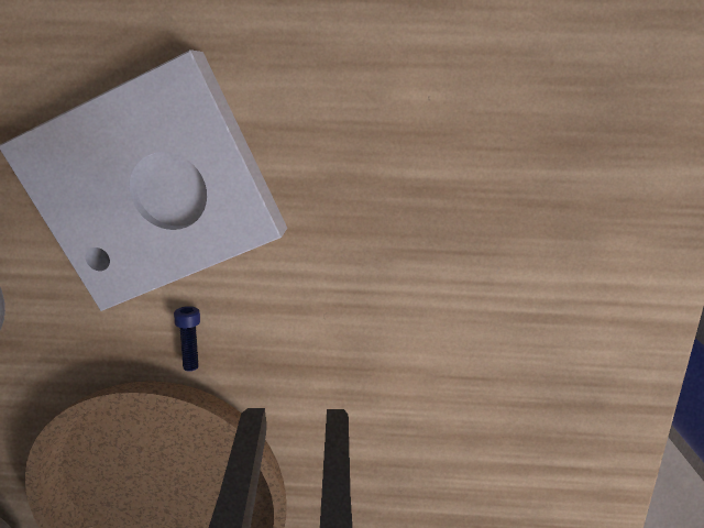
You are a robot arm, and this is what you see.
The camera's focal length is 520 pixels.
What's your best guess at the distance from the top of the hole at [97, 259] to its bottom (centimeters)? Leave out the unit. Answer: 1.1
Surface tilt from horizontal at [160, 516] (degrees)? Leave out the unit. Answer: 0
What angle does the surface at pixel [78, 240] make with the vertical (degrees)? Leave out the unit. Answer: 90
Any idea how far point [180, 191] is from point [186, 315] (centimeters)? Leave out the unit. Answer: 4.6
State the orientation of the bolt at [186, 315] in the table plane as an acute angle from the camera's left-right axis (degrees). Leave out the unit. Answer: 88
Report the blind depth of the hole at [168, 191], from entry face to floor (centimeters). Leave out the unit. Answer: 0.5
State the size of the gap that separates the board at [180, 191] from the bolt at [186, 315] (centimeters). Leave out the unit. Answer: 1.2
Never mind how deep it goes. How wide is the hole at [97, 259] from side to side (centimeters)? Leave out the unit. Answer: 0.9
